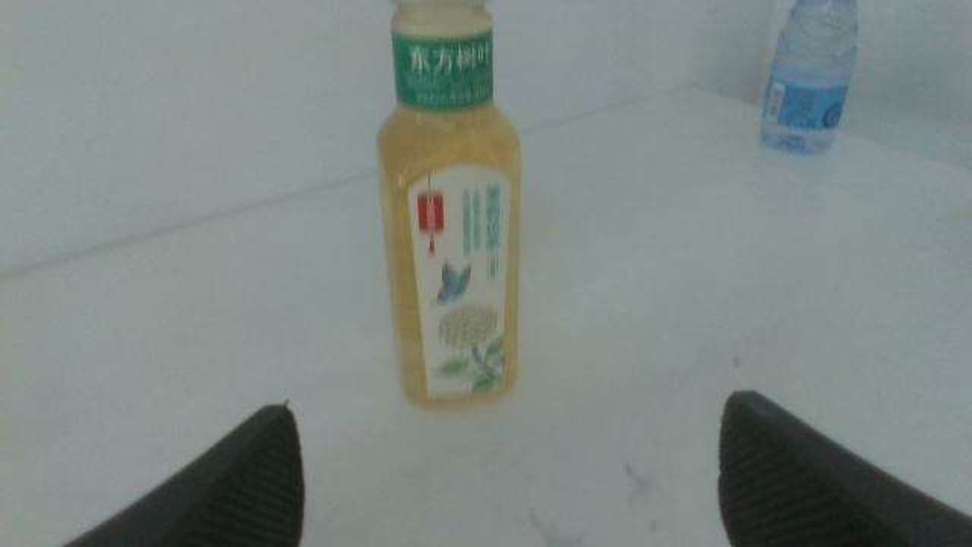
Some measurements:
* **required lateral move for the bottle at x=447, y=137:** left
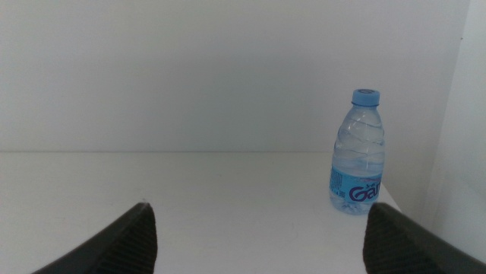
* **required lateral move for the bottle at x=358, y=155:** right
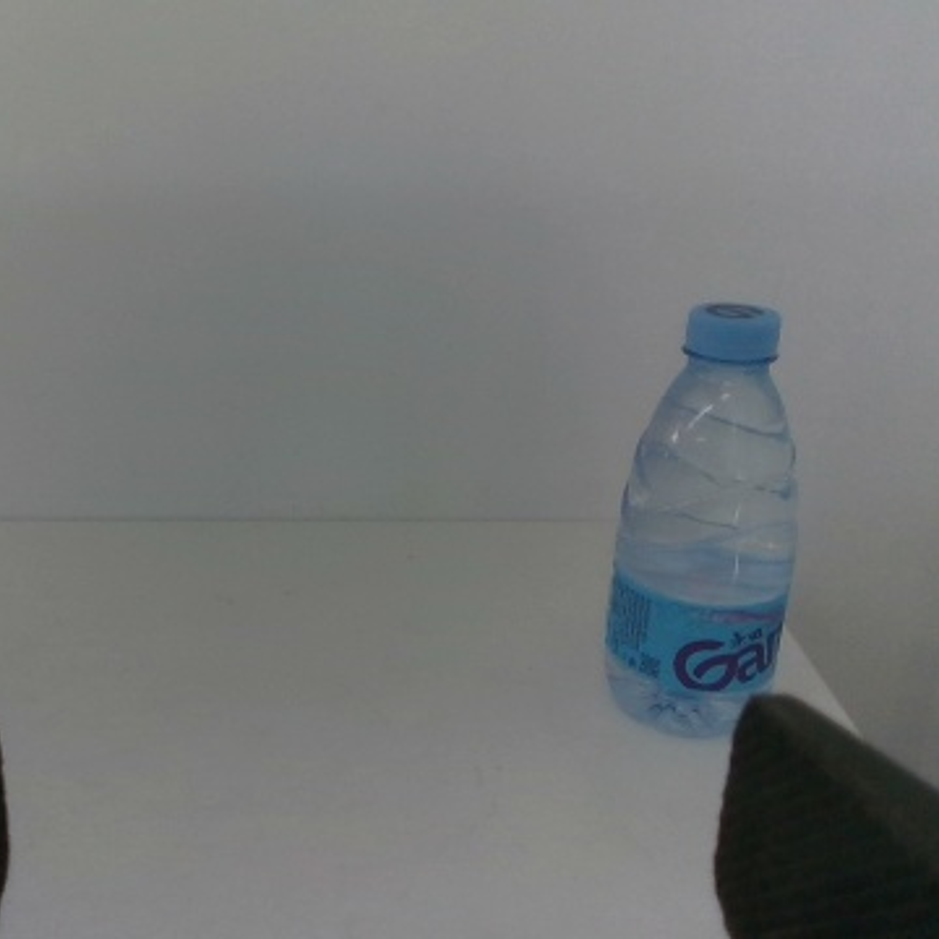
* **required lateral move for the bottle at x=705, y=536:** right
